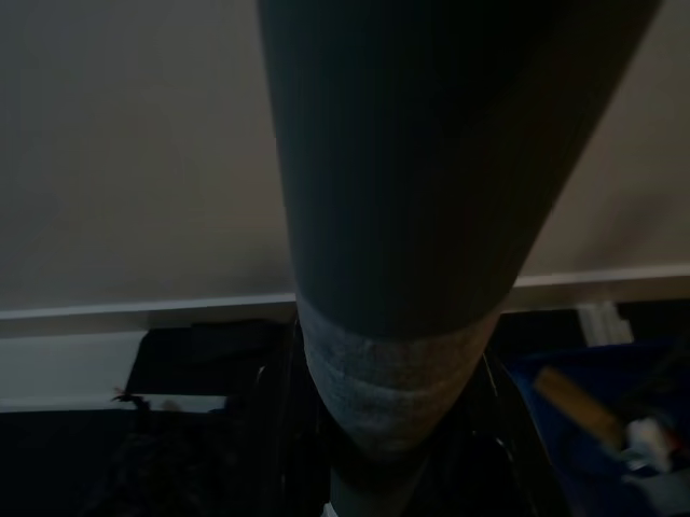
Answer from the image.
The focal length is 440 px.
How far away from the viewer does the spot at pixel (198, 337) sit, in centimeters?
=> 81.1
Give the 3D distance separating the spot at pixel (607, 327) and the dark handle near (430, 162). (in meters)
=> 0.863
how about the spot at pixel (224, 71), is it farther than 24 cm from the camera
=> Yes.
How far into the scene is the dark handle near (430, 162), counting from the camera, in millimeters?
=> 45
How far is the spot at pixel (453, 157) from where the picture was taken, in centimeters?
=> 4.4
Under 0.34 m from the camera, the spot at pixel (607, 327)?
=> No.
